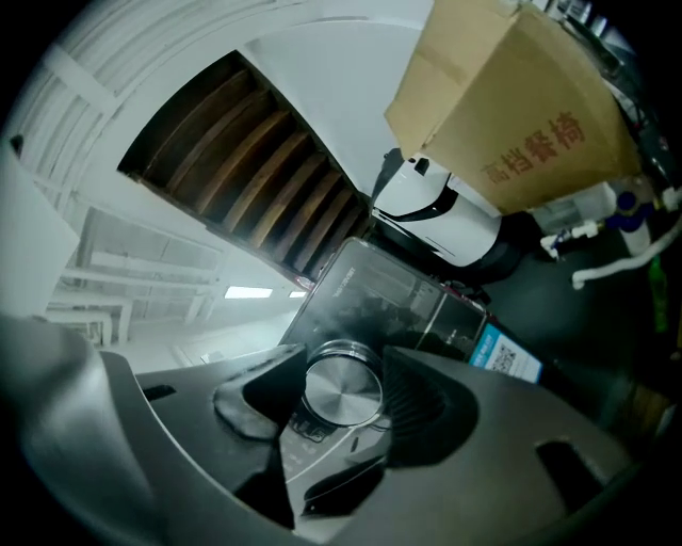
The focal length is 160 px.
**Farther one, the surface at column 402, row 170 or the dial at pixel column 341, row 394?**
the surface at column 402, row 170

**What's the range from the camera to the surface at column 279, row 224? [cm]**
roughly 146.9 cm

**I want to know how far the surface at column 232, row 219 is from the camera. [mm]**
roughly 1153 mm

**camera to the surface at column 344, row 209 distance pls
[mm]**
roughly 1948 mm

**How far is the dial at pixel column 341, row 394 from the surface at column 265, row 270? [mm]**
roughly 3203 mm

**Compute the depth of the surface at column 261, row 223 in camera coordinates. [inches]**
roughly 53.8 in

